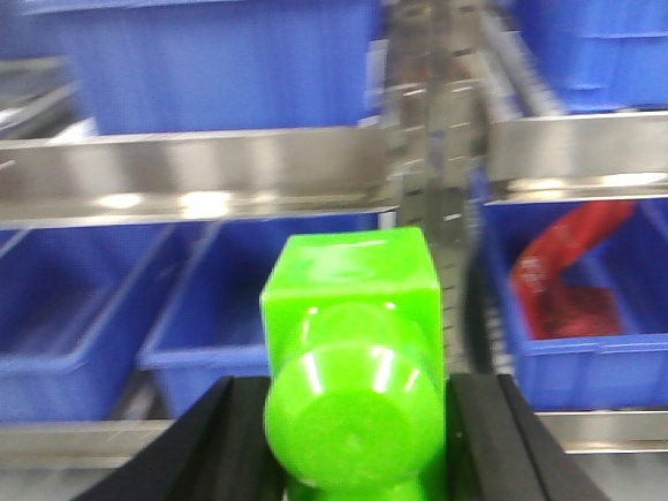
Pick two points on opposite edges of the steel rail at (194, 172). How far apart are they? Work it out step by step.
True size ≈ 10.1 cm
Edges: (193, 133), (197, 219)
Size in pixels = sqrt((197 - 193)^2 + (219 - 133)^2) = 86 px
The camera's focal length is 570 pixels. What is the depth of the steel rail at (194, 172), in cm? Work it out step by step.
Distance from the camera = focal length * true size / size in pixels = 570 * 10.1 / 86 = 66.9 cm
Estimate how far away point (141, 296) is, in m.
1.003
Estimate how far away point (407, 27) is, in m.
0.642
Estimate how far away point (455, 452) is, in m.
0.098
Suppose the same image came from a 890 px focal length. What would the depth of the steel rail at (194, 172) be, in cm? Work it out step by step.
Distance from the camera = focal length * true size / size in pixels = 890 * 10.1 / 86 = 104.5 cm
